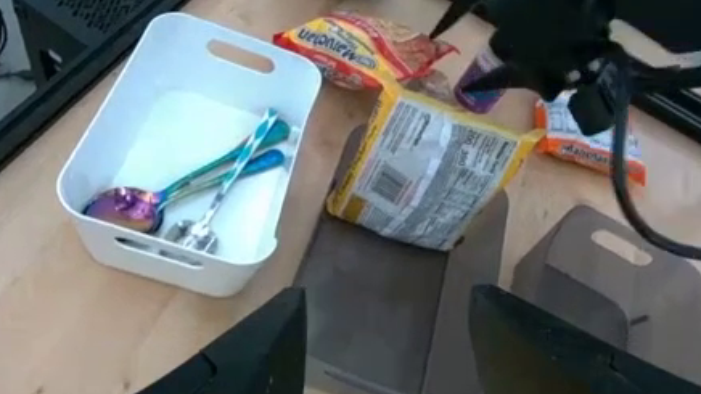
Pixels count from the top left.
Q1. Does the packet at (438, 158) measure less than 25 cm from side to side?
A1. Yes.

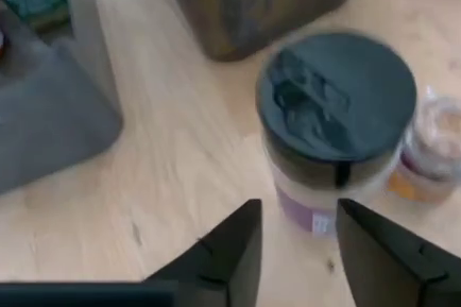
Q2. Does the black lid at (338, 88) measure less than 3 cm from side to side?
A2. No.

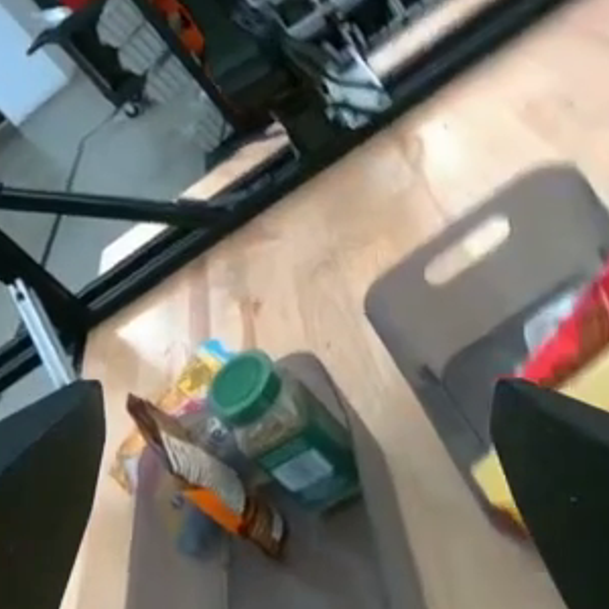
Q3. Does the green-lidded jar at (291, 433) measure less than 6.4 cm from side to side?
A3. Yes.

